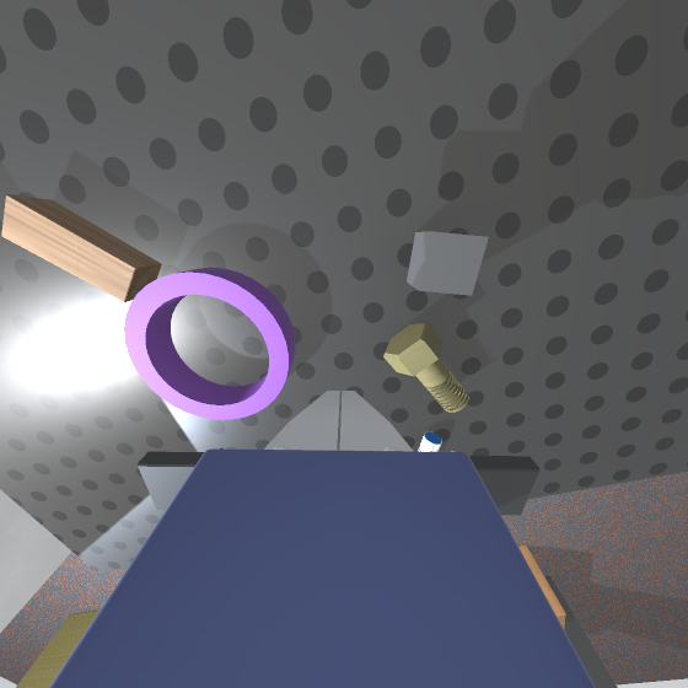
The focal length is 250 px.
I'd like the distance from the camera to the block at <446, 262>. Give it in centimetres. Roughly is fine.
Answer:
Roughly 13 cm.
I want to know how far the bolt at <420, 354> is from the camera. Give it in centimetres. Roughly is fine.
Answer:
I'd estimate 15 cm.
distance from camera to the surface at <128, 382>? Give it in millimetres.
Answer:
Approximately 195 mm.
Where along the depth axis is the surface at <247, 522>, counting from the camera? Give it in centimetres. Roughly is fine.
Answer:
I'd estimate 5 cm.
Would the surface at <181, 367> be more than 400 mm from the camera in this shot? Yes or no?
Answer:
no
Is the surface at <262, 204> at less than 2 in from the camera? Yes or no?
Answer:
no
